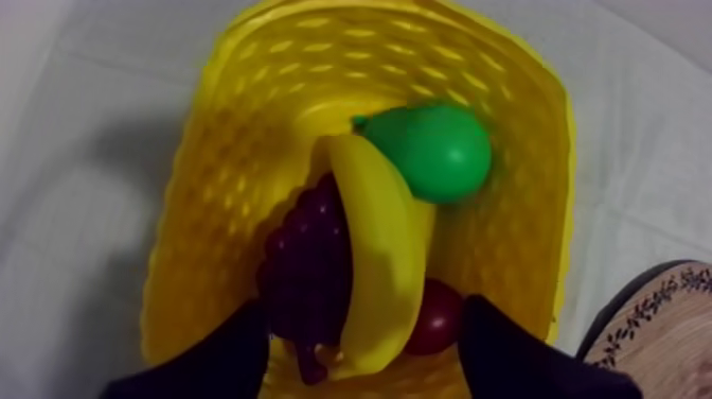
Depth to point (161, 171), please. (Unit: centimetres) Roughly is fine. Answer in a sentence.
Measured from the camera, point (161, 171) is 29 cm away.
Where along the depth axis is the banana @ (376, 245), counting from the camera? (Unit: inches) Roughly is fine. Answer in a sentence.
The banana @ (376, 245) appears at a camera distance of 9 in.
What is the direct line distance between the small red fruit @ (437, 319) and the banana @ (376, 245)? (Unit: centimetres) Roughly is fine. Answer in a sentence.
The small red fruit @ (437, 319) and the banana @ (376, 245) sit about 7 cm from each other.
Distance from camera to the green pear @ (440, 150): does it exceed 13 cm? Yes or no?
yes
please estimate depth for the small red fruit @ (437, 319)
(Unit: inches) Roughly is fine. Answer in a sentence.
The small red fruit @ (437, 319) sits 9 in from the camera.
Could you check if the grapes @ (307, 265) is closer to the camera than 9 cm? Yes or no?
no
